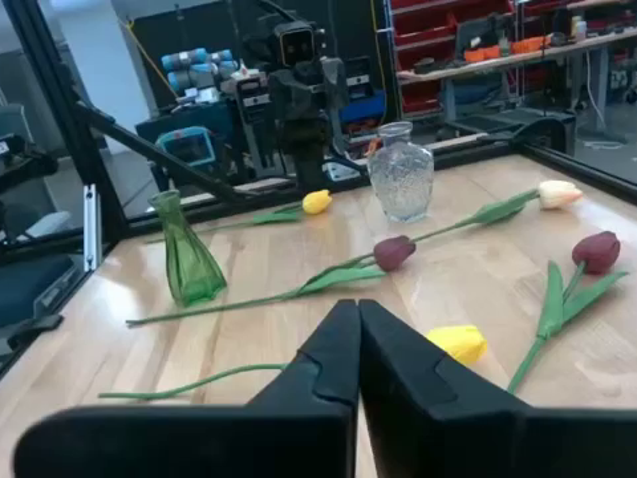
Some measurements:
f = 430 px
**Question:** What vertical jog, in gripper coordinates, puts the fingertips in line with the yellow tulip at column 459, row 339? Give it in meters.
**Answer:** Go 0.118m down.

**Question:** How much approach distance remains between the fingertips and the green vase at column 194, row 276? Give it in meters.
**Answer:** Something like 0.356m.

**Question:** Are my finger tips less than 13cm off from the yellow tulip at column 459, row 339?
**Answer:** no

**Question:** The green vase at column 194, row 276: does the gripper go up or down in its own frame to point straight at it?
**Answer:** Move the gripper down.

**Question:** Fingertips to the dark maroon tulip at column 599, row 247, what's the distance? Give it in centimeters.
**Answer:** 37.1cm in a straight line.

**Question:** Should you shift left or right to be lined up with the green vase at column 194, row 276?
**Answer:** left

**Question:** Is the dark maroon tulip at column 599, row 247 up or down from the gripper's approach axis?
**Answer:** Go down.

